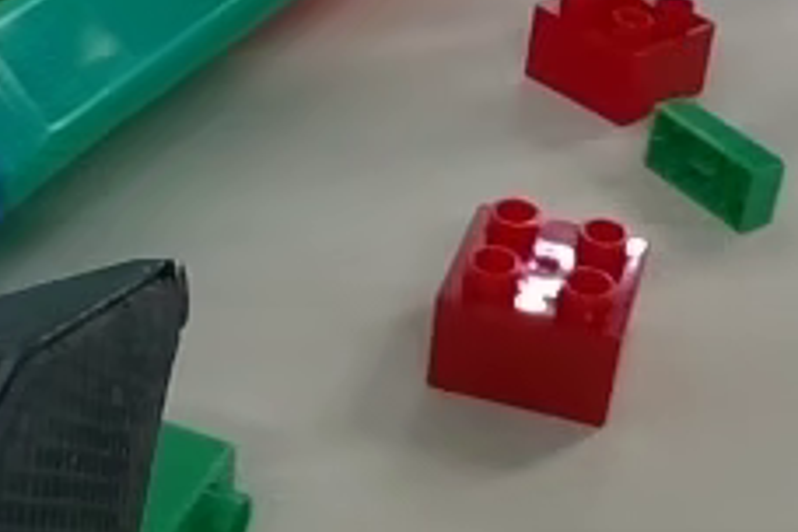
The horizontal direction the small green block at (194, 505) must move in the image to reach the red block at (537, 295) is right.
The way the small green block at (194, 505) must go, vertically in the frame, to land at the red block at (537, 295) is up.
